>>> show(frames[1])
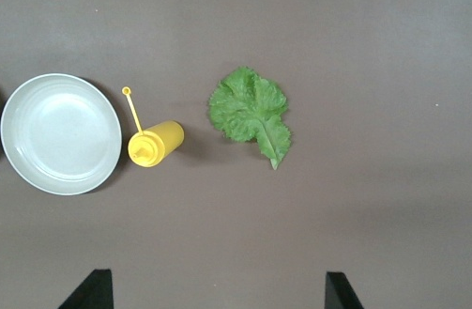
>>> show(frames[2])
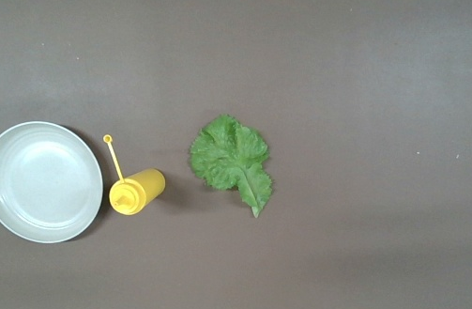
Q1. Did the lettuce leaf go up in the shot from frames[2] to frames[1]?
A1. yes

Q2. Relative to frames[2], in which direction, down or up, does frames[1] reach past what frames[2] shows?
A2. down

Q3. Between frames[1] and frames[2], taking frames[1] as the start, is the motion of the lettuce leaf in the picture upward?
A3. no

